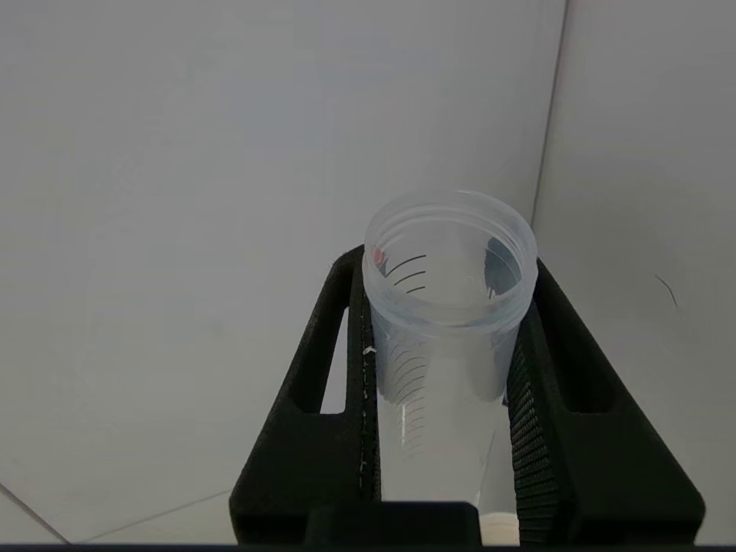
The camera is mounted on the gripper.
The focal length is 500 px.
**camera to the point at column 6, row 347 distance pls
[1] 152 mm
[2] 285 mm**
2

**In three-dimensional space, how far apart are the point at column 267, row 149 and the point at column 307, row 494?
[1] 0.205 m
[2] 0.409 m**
1

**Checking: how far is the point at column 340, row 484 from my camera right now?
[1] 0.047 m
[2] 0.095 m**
2

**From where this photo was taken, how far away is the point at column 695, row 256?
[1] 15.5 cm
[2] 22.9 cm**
2

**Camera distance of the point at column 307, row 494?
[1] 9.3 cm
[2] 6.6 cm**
1

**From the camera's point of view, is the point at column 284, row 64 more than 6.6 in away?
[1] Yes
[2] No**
1

